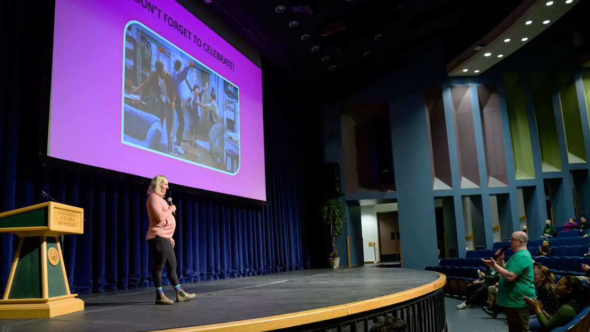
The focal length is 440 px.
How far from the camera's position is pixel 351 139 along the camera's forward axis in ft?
42.7

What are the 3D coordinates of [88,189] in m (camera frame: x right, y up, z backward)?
(-2.29, -0.26, -4.89)

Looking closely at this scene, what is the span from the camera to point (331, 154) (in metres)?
12.3

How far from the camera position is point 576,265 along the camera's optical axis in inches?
247

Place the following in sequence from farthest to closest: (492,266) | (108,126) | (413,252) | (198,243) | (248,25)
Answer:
(413,252)
(248,25)
(198,243)
(108,126)
(492,266)

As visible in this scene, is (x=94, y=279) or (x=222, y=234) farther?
(x=222, y=234)

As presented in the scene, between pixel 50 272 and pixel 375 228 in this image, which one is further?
pixel 375 228

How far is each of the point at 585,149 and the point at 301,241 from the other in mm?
8744

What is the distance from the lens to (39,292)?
2851 millimetres

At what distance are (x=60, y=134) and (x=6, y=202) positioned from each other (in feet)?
2.51

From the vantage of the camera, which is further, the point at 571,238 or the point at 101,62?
the point at 571,238

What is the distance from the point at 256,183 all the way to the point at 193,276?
2254mm

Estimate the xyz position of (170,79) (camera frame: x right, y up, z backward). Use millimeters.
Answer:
(-1675, 1160, -5908)

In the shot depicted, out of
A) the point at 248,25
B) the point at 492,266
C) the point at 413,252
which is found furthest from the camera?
the point at 413,252

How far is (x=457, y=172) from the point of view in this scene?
40.3 feet

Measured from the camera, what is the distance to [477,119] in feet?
41.4

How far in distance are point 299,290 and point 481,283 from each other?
3.95 metres

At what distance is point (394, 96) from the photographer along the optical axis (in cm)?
1270

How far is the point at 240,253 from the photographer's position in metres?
7.95

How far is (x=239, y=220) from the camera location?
26.5 feet

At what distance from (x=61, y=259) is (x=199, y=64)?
4191mm

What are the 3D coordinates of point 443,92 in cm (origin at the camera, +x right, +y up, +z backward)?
(430, 214, -1270)

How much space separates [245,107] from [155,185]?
15.9 ft
